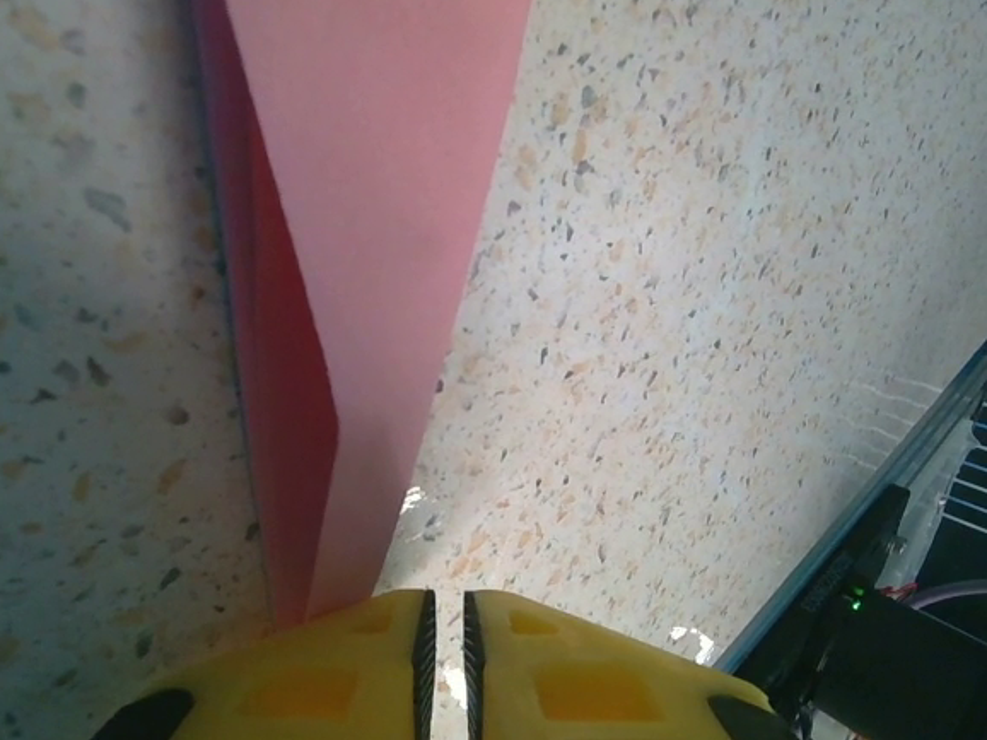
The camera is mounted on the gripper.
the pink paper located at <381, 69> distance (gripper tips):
7 cm
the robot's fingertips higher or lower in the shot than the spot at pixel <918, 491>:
lower
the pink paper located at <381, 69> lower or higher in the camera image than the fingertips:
higher
